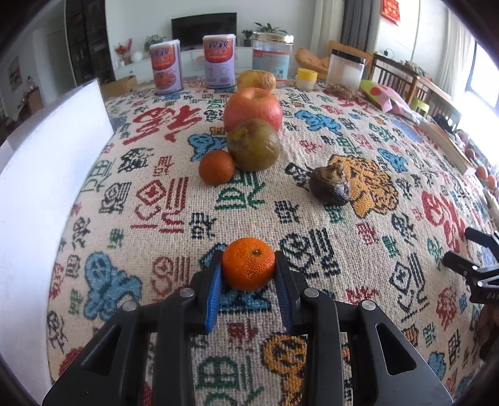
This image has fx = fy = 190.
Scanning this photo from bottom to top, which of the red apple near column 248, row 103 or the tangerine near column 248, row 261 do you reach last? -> the red apple
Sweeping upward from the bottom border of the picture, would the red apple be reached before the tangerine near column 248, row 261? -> no
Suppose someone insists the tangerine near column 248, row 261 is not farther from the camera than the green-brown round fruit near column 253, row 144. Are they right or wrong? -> right
